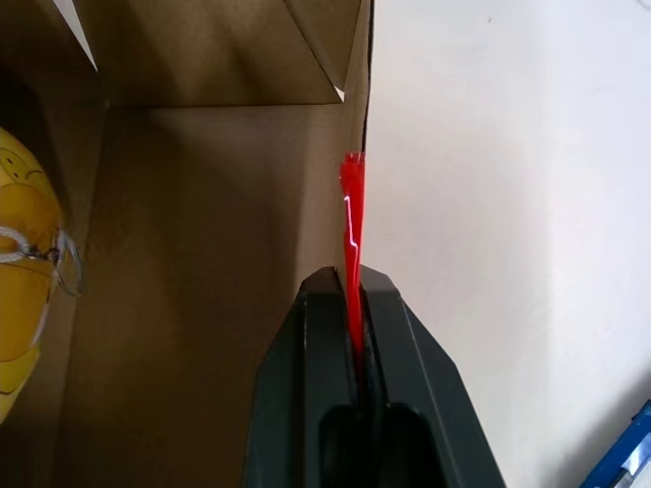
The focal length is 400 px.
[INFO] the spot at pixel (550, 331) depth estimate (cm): 17.3
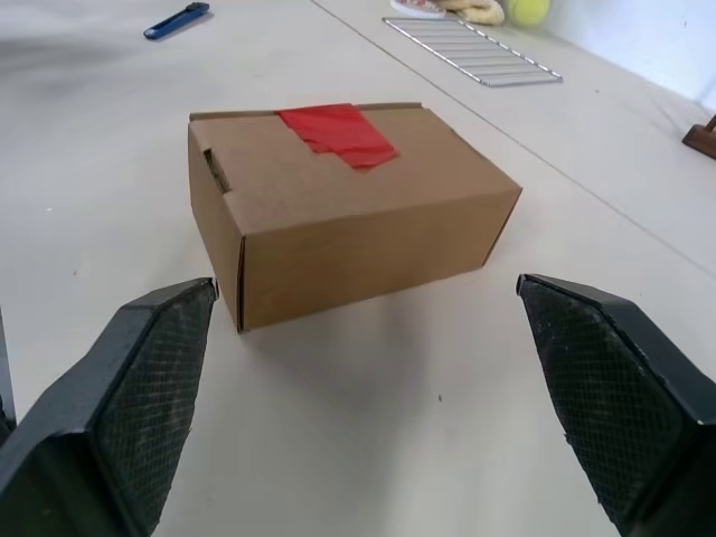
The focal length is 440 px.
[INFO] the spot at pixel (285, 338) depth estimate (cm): 19.6
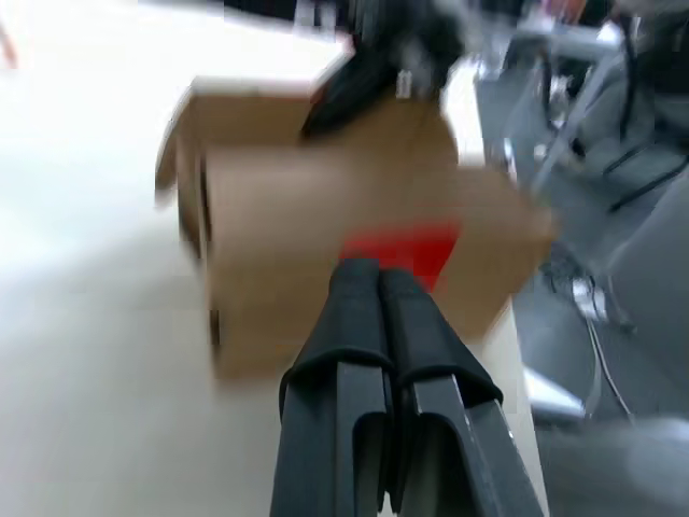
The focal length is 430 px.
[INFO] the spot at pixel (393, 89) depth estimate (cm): 23.7
